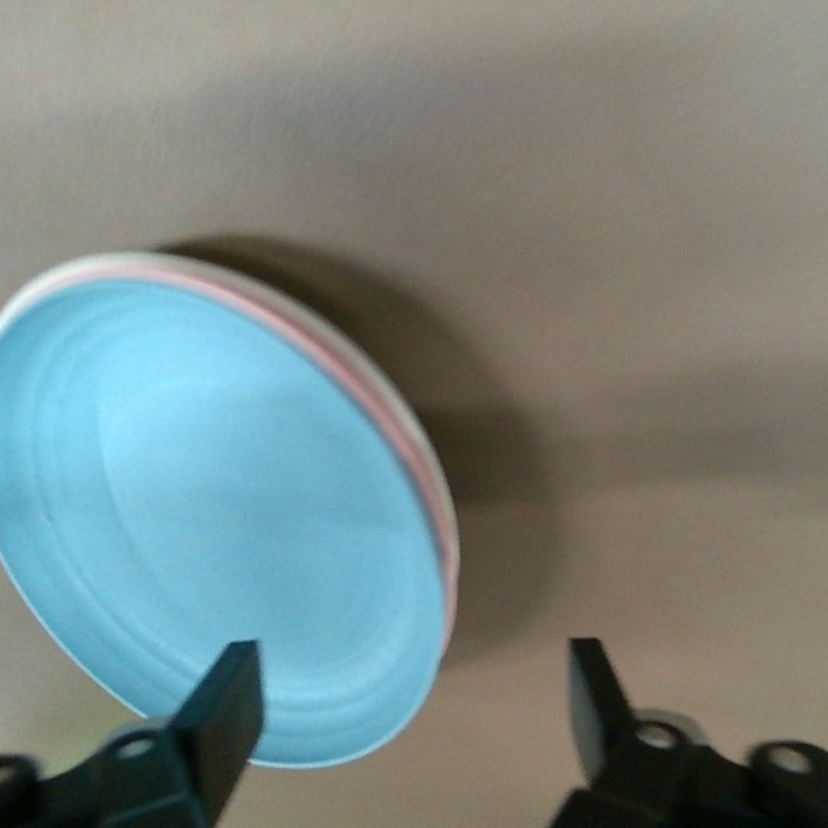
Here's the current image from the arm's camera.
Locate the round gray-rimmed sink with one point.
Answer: Not in view
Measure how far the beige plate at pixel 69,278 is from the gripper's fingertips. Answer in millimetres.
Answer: 154 millimeters
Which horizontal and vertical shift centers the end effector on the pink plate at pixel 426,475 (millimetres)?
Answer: Right: 1 millimeter; up: 37 millimeters
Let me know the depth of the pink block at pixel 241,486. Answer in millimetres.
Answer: No pink block in view
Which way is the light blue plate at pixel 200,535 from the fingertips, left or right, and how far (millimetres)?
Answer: Left: 92 millimeters
